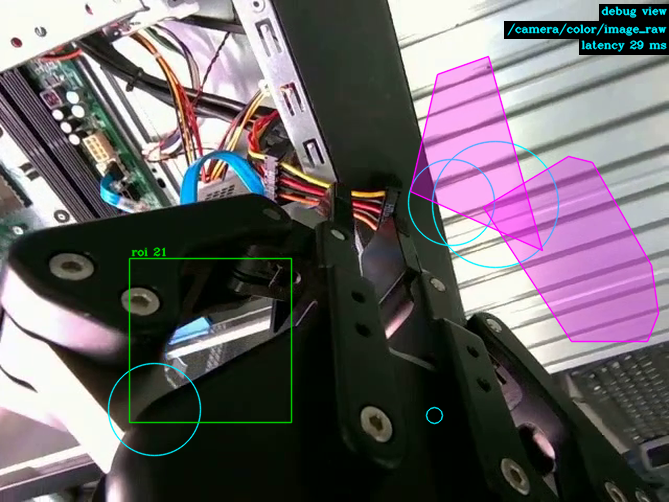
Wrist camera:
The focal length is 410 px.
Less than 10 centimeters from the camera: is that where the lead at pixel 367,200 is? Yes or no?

no

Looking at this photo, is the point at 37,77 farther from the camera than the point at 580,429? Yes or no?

yes

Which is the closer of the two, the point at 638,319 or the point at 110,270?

point at 110,270

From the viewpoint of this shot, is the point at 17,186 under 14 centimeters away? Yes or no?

no

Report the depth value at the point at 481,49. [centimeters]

30.6

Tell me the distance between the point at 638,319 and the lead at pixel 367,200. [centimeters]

45.5

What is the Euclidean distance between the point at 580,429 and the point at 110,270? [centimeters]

10.3

